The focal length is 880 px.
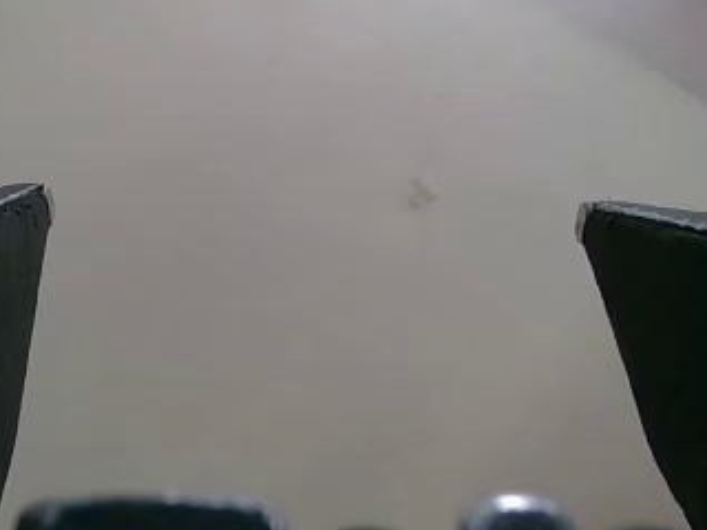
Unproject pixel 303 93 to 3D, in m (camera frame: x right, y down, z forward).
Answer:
(-0.016, -0.054, 0.273)

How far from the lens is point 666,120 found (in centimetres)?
29.5

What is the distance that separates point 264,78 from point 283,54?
0.55 inches

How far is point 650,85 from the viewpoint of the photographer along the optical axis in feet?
0.999

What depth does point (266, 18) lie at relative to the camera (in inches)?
11.46

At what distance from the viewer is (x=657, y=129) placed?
0.955 feet

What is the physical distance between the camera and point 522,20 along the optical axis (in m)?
0.316

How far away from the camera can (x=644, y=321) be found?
0.310ft

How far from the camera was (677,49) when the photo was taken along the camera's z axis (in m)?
0.319

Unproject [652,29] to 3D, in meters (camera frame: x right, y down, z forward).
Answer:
(0.109, -0.086, 0.325)

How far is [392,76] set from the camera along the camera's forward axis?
0.285 m

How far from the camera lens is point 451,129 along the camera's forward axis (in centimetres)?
27.5

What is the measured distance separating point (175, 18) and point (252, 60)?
0.032 m

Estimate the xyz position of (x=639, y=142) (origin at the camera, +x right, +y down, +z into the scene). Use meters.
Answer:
(0.090, -0.040, 0.286)
